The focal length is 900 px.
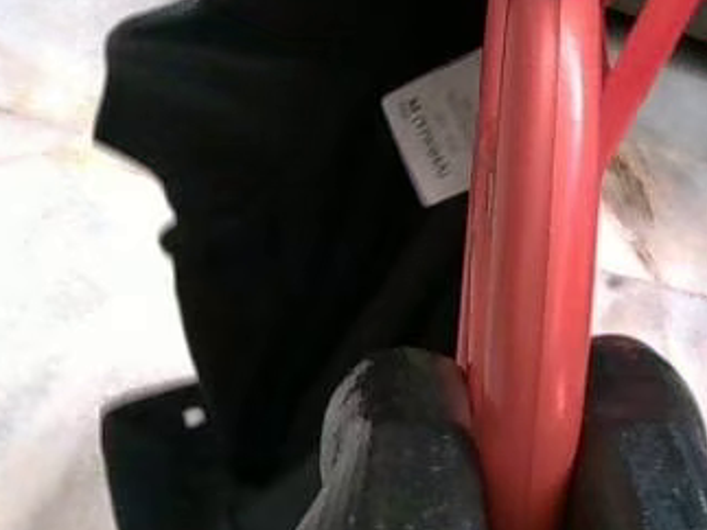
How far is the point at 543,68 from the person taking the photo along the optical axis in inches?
2.97

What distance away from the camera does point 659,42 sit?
101.2cm

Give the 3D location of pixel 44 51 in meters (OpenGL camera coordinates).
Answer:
(-0.343, 0.237, -1.050)

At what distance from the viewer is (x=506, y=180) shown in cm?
7.6

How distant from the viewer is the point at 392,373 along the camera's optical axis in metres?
0.081

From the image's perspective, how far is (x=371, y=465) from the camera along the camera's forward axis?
6.9 centimetres

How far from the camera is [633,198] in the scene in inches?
50.42

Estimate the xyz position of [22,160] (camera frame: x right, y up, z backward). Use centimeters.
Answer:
(-33.9, 10.5, -96.2)

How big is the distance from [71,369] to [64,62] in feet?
1.268

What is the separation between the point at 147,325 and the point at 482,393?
0.854m

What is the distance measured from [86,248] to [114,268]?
0.113 ft

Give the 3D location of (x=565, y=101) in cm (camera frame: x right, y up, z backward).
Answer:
(1.8, 1.4, -7.5)

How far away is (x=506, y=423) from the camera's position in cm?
7.1

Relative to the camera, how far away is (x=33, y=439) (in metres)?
0.802

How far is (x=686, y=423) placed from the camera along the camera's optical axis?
7.2 cm
